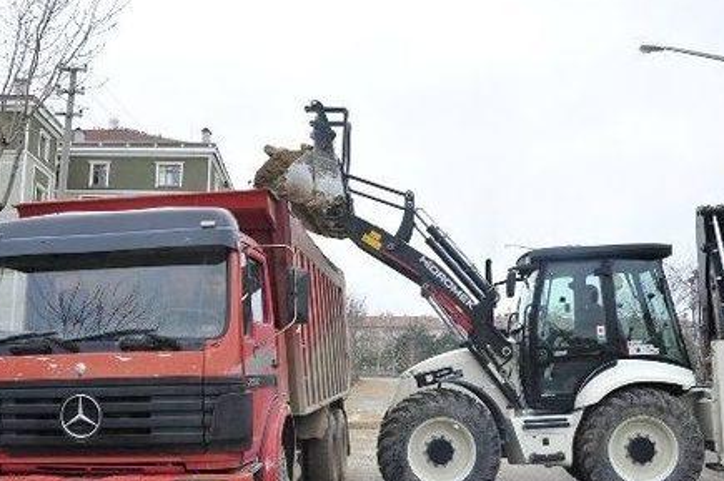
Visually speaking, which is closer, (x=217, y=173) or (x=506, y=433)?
(x=506, y=433)

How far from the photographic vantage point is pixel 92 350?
615cm

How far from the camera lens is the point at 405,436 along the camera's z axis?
9915 mm

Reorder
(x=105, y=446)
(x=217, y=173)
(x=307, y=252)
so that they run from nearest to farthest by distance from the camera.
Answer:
(x=105, y=446), (x=307, y=252), (x=217, y=173)

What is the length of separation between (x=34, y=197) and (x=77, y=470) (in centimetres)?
4759

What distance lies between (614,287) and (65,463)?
6732mm

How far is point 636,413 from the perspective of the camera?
394 inches

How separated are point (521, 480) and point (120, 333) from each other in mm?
8160

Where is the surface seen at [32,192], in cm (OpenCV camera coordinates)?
(-1787, -262, 5037)

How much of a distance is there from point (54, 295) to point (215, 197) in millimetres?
1753

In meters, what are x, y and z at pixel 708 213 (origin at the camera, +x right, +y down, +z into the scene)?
(4.26, -0.33, 11.56)

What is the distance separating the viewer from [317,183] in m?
10.4

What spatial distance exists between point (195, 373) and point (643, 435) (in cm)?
586

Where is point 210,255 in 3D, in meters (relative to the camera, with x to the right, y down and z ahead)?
(-1.06, 0.11, 6.51)

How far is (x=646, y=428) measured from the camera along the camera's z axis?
10047 mm

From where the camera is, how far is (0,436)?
20.2ft

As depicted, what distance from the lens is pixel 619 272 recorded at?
10749mm

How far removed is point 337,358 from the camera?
11.9m

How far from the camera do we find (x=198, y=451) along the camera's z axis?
19.8ft

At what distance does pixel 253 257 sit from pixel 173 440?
1.68 m

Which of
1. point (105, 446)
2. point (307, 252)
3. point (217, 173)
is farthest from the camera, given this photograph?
point (217, 173)

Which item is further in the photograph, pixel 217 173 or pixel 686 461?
pixel 217 173

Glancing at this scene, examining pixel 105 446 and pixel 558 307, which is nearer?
pixel 105 446
